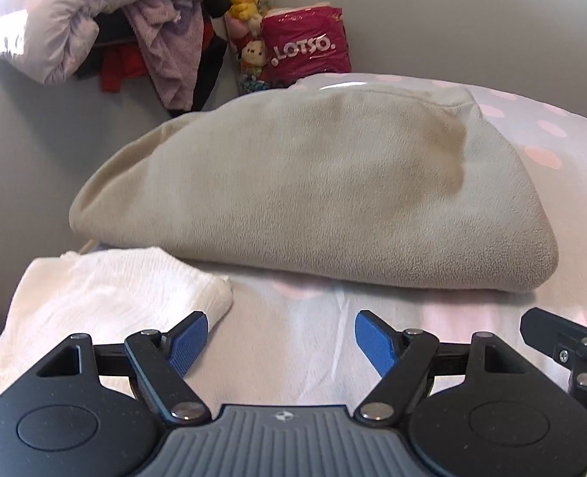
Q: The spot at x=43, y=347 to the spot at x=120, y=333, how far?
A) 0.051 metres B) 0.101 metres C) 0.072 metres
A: B
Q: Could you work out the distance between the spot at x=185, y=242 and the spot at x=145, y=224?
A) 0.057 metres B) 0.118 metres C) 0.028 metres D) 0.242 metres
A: A
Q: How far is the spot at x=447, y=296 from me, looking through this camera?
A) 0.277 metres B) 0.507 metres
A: A
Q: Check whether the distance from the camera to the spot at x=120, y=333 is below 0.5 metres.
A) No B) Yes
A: B
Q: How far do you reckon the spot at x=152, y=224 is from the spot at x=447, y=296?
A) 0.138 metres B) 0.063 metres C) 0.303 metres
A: C
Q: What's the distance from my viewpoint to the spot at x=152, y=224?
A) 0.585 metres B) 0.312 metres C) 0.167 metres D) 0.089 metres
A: B
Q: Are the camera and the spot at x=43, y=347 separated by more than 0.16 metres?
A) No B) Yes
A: B
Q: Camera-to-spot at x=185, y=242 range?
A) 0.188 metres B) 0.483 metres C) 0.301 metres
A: C
